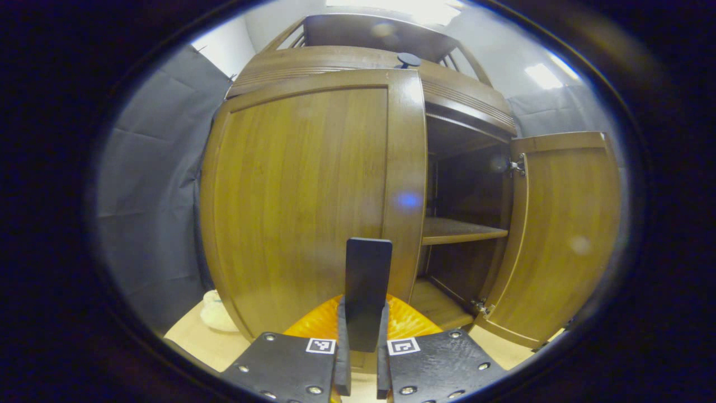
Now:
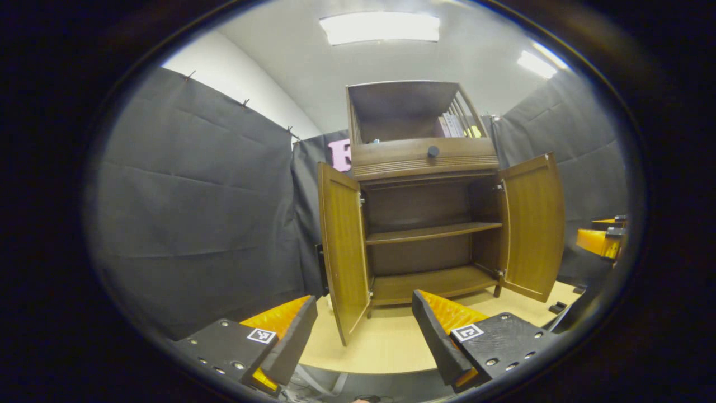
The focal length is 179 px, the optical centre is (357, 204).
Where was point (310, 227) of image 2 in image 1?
hidden
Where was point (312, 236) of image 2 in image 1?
hidden
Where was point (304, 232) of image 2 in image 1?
hidden
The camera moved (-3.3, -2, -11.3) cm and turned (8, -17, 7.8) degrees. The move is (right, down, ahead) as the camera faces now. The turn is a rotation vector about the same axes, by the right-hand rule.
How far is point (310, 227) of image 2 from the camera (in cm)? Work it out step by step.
In image 1: hidden, so can't triangulate
Estimated depth ~ 65.3 cm
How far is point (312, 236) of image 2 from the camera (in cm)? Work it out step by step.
In image 1: hidden, so can't triangulate
Estimated depth ~ 65.0 cm
